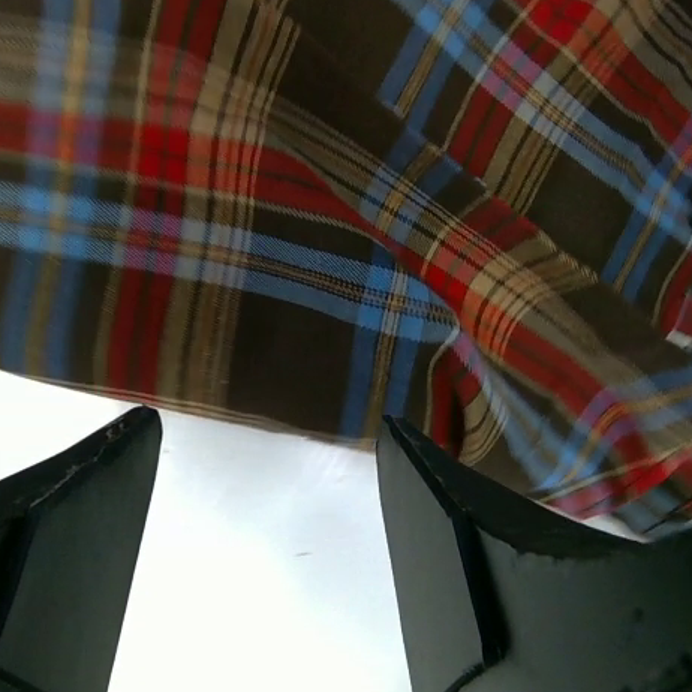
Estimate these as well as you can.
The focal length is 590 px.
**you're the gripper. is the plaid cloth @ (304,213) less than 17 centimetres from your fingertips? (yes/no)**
Yes

